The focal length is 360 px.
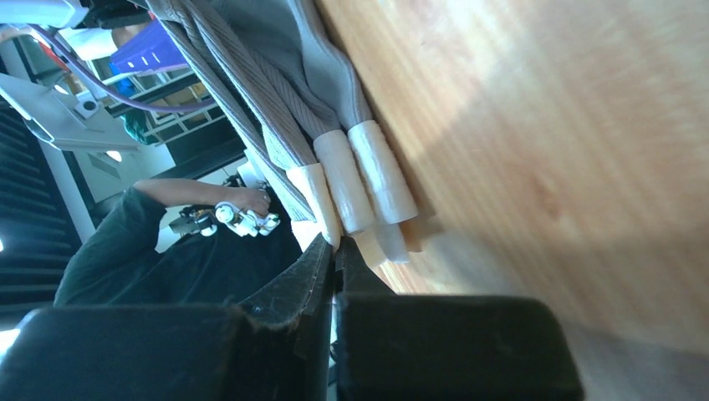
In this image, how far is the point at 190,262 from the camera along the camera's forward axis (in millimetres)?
957

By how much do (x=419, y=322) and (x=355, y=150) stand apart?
0.098m

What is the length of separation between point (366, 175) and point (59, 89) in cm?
110.3

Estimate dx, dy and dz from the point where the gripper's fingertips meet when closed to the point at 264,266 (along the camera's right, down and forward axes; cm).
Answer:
(-23.2, 17.1, 84.0)

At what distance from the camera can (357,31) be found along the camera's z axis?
4.12 inches

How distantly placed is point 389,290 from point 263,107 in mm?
81

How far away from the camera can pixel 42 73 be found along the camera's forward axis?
4454 millimetres

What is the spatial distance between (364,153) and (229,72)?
0.057 metres

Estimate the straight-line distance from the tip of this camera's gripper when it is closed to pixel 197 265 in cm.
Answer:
91.8

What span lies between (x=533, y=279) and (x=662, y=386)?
0.091 ft

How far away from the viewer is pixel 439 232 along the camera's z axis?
0.400 feet

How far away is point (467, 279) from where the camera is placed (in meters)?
0.119

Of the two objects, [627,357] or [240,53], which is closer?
[627,357]

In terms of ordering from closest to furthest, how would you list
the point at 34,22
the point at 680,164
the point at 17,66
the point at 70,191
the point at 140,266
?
the point at 680,164
the point at 34,22
the point at 140,266
the point at 70,191
the point at 17,66

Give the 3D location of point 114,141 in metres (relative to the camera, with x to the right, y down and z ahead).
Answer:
(-0.653, -0.157, 0.981)

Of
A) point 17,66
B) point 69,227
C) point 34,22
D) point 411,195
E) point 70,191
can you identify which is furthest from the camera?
point 17,66

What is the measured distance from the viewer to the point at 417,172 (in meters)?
0.114

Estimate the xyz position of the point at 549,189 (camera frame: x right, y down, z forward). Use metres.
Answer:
(0.036, -0.002, 0.064)

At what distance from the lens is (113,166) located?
464.1 cm

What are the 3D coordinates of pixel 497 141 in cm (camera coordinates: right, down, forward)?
(2.9, -1.1, 7.1)

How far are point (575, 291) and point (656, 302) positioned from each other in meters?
0.017

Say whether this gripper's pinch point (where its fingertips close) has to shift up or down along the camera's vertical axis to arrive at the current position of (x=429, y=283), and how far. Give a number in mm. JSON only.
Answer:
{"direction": "down", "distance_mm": 20}

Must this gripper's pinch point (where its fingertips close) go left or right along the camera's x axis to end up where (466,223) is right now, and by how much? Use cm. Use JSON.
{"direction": "right", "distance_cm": 3.8}

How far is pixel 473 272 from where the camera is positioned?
0.112m

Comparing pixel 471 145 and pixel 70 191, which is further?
pixel 70 191

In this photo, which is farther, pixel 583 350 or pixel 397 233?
pixel 397 233

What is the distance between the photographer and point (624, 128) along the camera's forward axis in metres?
0.046
